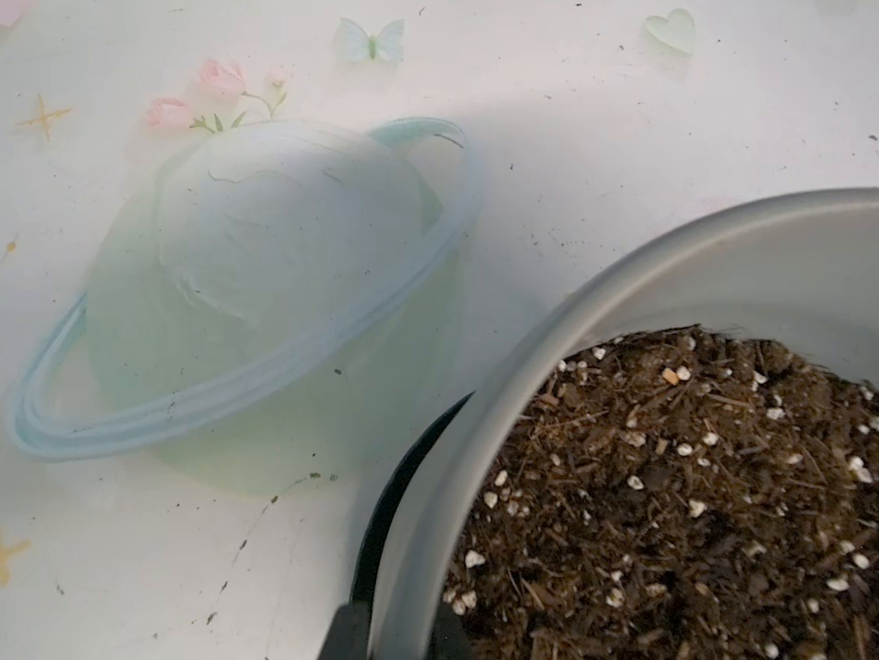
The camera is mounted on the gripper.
Question: Is the gripper's aim off the soil by no more than 5 centimeters?
A. No B. Yes
Answer: A. No

